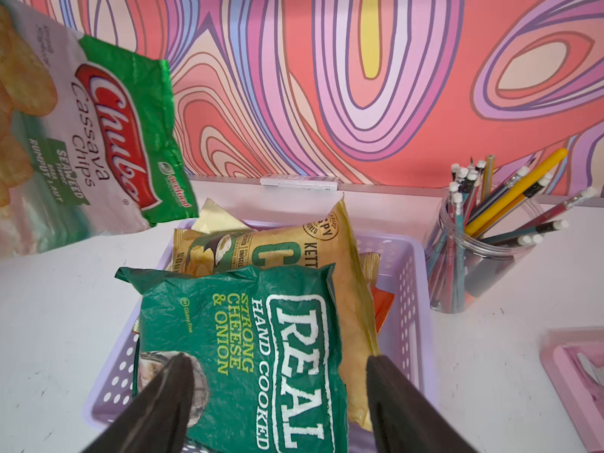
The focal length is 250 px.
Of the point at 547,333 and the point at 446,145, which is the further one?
the point at 446,145

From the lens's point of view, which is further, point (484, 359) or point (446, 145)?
point (446, 145)

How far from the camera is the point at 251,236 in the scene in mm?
294

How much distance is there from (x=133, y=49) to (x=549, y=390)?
73.3 centimetres

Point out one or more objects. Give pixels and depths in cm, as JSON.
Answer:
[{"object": "dark-green REAL bag", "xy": [247, 337], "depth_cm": 22.1}]

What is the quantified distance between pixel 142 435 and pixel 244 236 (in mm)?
241

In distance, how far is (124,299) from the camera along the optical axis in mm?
394

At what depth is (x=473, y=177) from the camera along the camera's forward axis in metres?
0.236

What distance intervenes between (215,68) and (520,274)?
1.808 ft

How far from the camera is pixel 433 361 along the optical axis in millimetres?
251

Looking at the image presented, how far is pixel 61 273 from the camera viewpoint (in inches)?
16.93

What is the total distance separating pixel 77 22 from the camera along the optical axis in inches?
15.65

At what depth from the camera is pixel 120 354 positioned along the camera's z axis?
0.278 metres

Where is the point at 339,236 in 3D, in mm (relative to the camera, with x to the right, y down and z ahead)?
(39, 10, 273)

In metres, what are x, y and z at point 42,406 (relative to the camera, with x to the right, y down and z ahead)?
(-0.350, 0.226, 0.317)

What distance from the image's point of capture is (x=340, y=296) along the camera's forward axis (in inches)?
9.88

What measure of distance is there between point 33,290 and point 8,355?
100 mm

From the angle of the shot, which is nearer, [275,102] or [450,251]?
[450,251]
